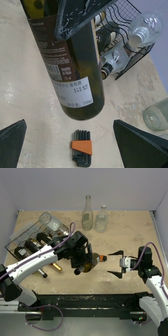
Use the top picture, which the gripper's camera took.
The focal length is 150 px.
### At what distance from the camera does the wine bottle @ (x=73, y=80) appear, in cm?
Roughly 18.6 cm.

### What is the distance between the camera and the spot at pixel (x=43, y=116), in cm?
Looks like 32.3 cm.

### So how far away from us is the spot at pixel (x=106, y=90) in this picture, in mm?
Approximately 477 mm.

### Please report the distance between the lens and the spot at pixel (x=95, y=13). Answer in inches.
The camera is 5.7 in from the spot at pixel (x=95, y=13).

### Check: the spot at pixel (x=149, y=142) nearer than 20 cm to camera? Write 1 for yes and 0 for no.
1

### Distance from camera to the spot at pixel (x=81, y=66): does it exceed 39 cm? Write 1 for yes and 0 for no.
0

